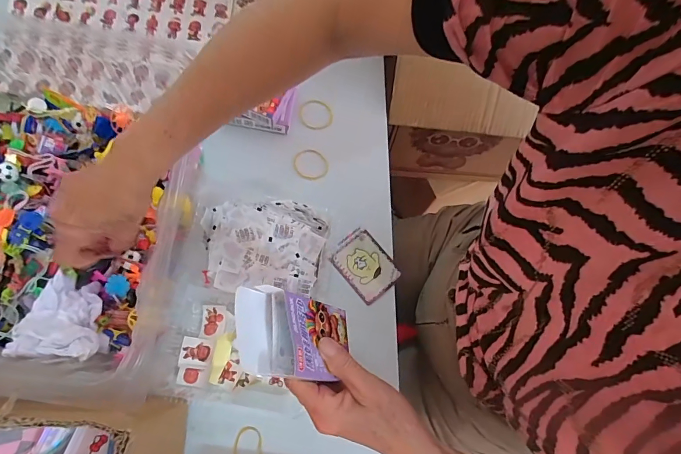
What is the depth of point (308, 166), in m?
0.498
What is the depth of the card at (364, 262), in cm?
47.4
